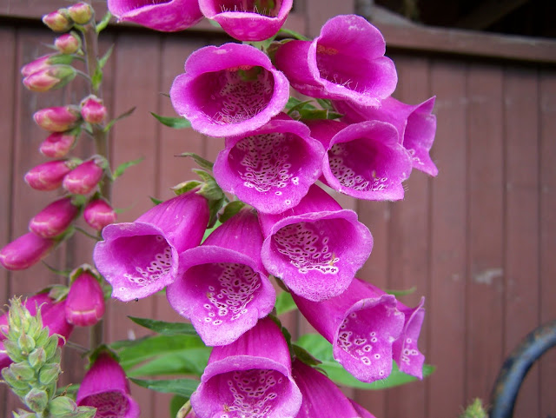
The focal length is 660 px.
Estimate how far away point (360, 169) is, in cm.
22.0
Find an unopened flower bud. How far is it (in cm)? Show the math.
Location: (85, 301)
Opposite edges: (82, 326), (88, 272)
Size in pixels = sqrt((88 - 82)**2 + (326 - 272)**2) = 54 px
Actual size ~ 2.0 cm
Distance from the camera = focal length * actual size / size in pixels = 660 * 2.0 / 54 = 24.4 cm
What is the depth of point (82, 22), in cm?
26.5
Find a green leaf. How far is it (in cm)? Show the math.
Location: (345, 375)
Opposite edges: (296, 342), (426, 375)
Size in pixels = sqrt((426 - 296)**2 + (375 - 342)**2) = 134 px
Actual size ~ 6.3 cm
Distance from the camera = focal length * actual size / size in pixels = 660 * 6.3 / 134 = 31.0 cm
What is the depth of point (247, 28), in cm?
19.8
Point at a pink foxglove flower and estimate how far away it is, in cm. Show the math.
Location: (225, 282)
Opposite edges: (206, 343), (246, 208)
Size in pixels = sqrt((246 - 206)**2 + (343 - 208)**2) = 141 px
Actual size ~ 4.4 cm
Distance from the camera = focal length * actual size / size in pixels = 660 * 4.4 / 141 = 20.6 cm
